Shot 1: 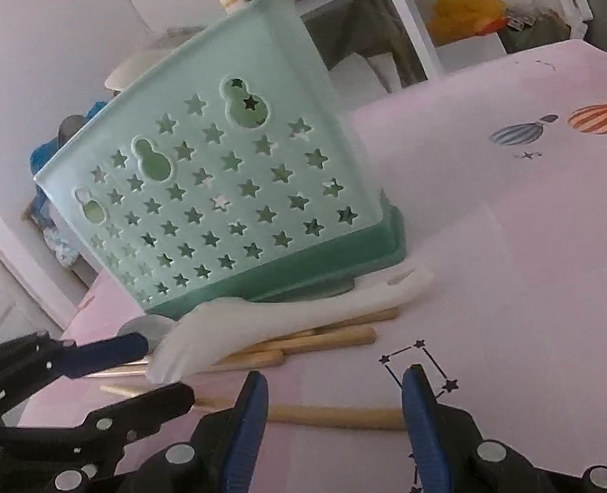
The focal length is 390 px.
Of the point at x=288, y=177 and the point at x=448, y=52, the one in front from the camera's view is the point at x=288, y=177.
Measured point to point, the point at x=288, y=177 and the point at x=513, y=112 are 22.2 centimetres apart.
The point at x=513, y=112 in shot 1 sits 28.0 centimetres from the camera.
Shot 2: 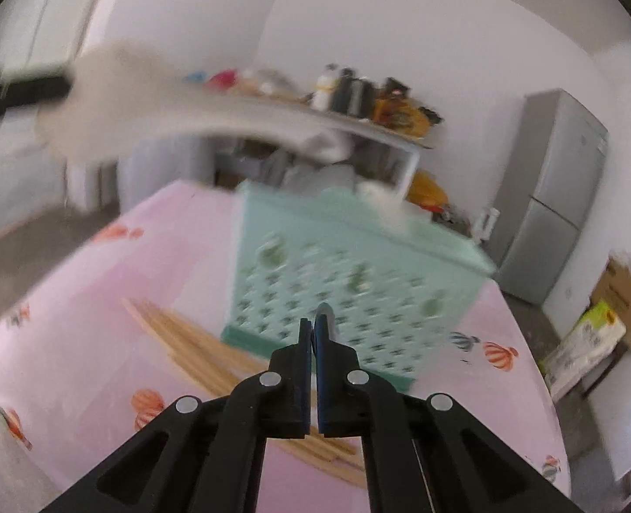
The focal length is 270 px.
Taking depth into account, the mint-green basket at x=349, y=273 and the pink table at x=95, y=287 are 26.1 centimetres apart.
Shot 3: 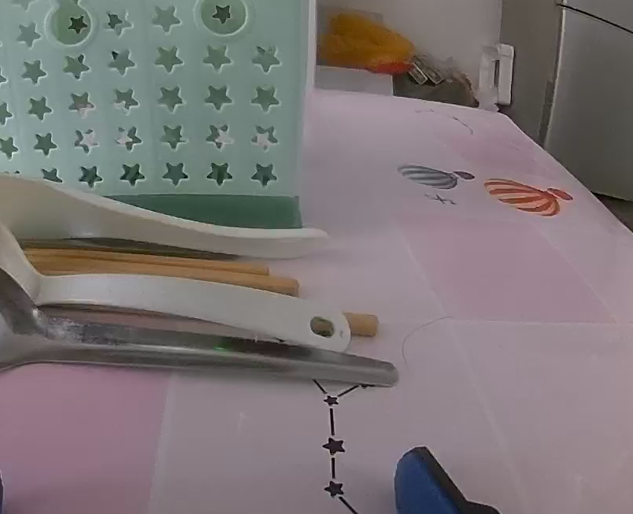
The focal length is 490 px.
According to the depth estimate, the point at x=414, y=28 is 209.7 centimetres from the camera.
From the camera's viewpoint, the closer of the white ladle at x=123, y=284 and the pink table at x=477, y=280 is the white ladle.
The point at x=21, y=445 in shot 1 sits 10.9 centimetres from the camera.
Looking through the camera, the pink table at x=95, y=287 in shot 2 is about 21.5 centimetres away.
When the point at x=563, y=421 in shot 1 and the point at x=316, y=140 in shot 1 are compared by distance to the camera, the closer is the point at x=563, y=421 in shot 1.
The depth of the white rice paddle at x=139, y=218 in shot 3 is 17.4 centimetres.
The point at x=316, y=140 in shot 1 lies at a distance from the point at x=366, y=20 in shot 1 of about 188.2 centimetres.
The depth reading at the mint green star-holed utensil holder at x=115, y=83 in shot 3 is 17.1 centimetres.
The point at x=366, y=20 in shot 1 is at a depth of 168.1 centimetres.
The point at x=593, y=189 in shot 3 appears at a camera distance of 185.4 centimetres.
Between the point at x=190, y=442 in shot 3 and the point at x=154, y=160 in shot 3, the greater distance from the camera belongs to the point at x=154, y=160 in shot 3.
